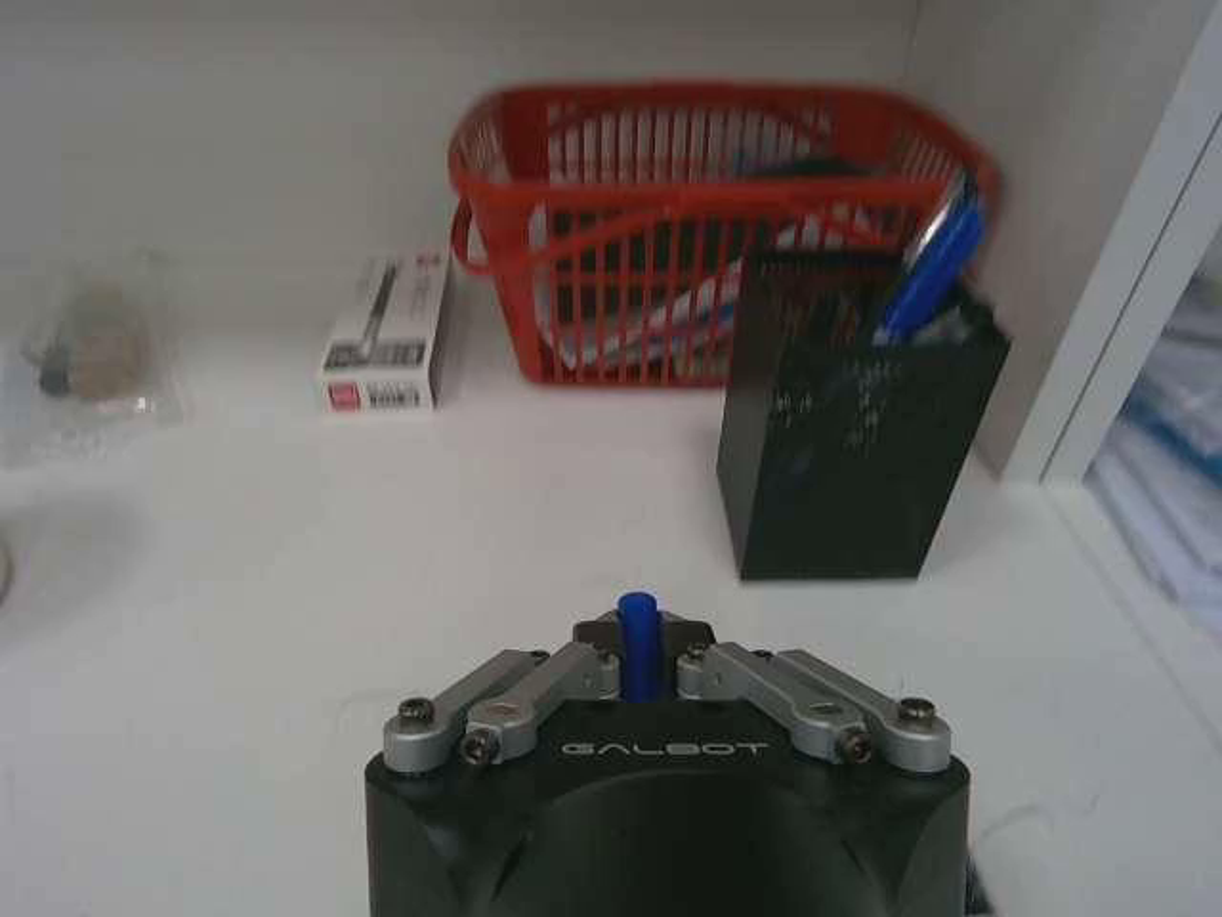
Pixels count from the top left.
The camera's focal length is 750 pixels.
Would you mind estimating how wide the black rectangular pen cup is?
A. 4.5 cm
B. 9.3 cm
B. 9.3 cm

